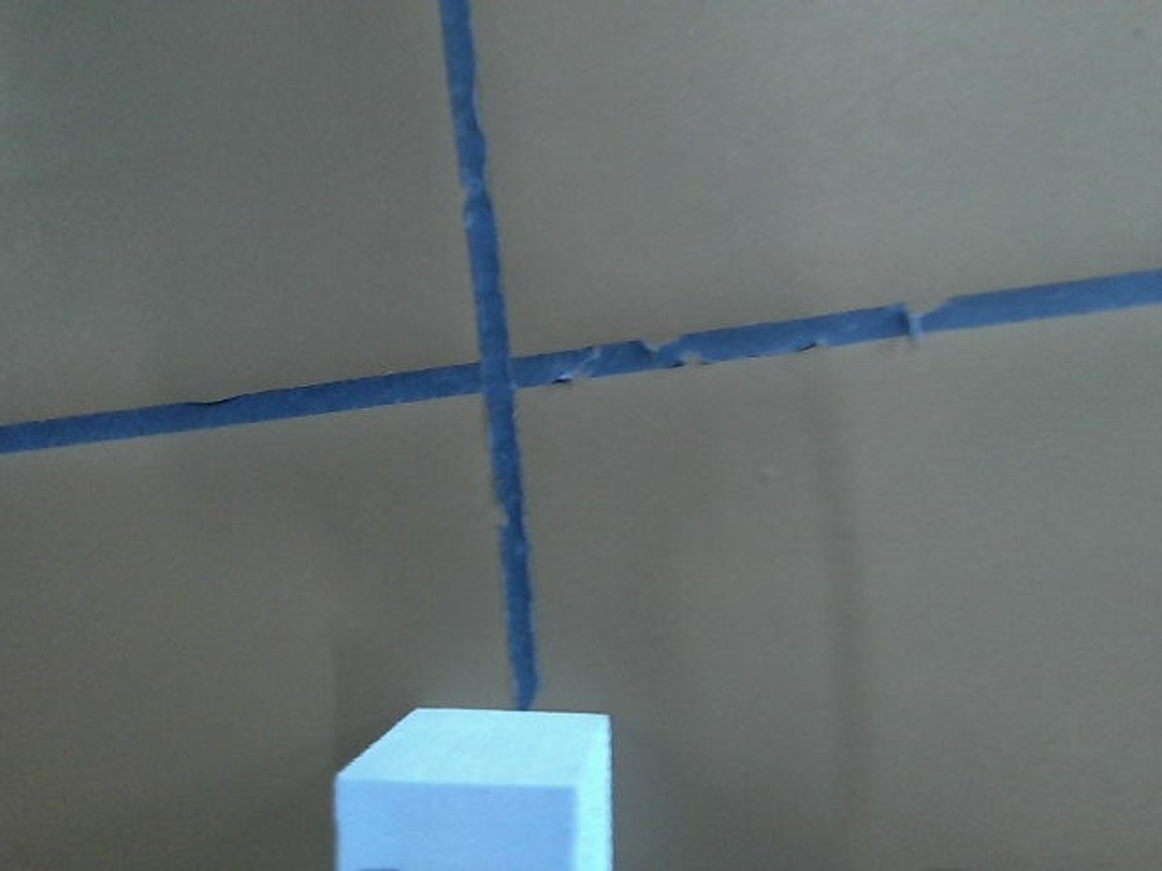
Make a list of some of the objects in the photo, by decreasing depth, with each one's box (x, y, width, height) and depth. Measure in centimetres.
- blue tape: [441, 0, 98, 710], 27.2 cm
- blue tape: [0, 270, 1162, 184], 24.2 cm
- light blue cube: [336, 710, 276, 161], 20.2 cm

